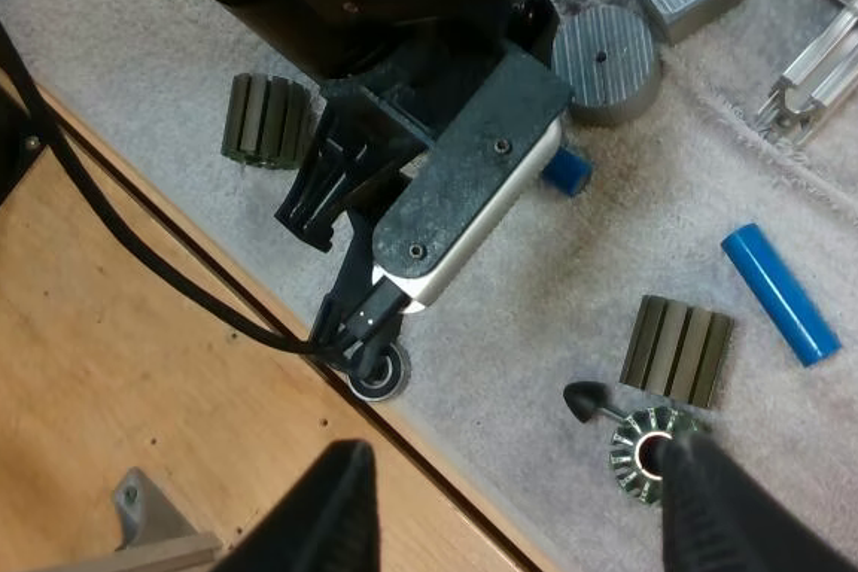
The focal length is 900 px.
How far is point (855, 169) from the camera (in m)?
0.41
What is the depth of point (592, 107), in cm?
41.9
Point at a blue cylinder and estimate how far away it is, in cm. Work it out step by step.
Position in the image: (763, 268)
Opposite edges: (737, 231), (825, 358)
Size in the image = sqrt((825 - 737)^2 + (358 - 231)^2) = 155 px
Actual size ≈ 6.4 cm
Depth = focal length * actual size / size in the image = 900 * 6.4 / 155 = 37.2 cm
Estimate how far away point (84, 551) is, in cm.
48.2
